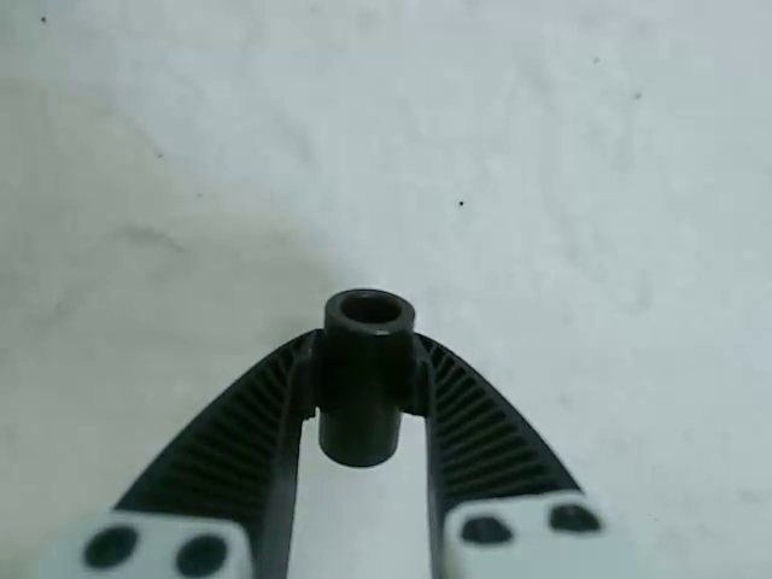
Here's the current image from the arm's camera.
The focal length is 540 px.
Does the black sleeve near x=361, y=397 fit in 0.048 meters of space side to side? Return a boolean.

true

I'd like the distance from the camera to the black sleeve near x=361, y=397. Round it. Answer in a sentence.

The depth of the black sleeve near x=361, y=397 is 12 centimeters.

